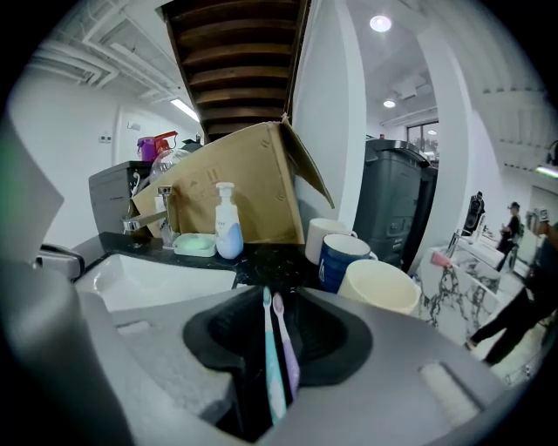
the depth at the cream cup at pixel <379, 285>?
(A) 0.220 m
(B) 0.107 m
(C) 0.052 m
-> B
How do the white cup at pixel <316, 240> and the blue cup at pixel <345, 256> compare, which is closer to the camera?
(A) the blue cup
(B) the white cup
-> A
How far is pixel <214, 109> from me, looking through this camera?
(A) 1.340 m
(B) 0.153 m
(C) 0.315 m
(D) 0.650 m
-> A
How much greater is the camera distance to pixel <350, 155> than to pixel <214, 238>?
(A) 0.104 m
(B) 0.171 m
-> B
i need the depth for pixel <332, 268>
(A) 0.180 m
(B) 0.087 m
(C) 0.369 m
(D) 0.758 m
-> A
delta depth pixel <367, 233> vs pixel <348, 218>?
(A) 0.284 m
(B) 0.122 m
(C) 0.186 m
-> B
